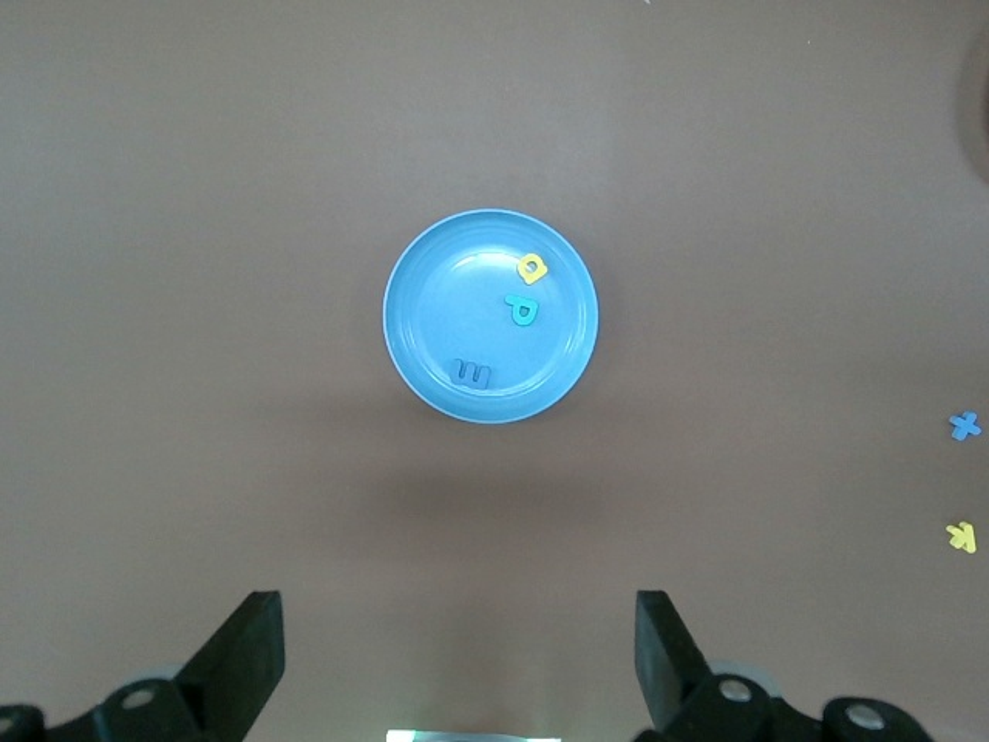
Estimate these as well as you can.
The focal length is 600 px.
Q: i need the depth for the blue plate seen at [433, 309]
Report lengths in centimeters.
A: 56.3
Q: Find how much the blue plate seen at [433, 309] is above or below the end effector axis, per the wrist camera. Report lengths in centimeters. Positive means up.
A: +9.0
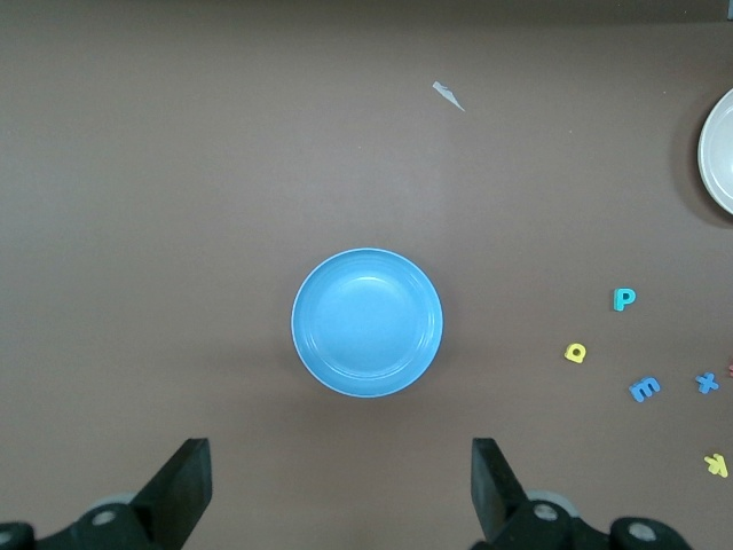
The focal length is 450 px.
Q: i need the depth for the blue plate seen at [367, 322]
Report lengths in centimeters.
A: 59.7
